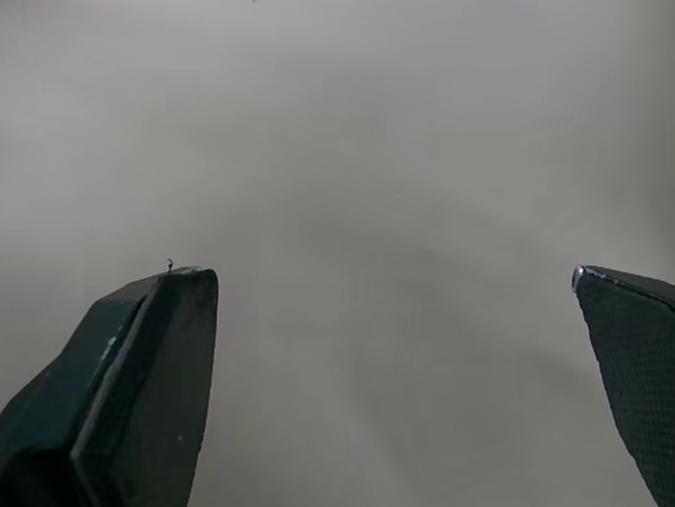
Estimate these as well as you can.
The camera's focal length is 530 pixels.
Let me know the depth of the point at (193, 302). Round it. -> 8 cm
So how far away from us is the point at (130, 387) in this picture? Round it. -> 6 cm
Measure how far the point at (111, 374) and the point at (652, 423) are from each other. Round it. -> 7 cm
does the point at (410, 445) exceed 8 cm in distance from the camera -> Yes
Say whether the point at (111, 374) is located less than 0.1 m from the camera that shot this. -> Yes
